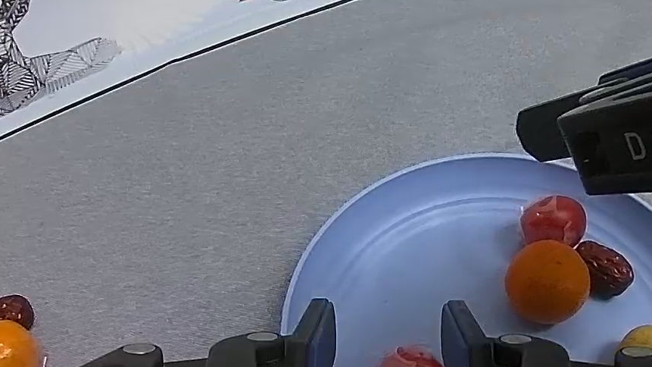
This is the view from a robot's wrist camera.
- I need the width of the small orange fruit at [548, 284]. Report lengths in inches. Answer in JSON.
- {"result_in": 1.5}
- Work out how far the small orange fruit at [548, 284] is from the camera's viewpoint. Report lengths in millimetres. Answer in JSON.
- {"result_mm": 241}
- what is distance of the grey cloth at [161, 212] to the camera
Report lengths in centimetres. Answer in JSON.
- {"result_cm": 30.2}
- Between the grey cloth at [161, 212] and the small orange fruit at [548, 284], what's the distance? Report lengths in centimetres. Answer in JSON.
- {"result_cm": 21.1}
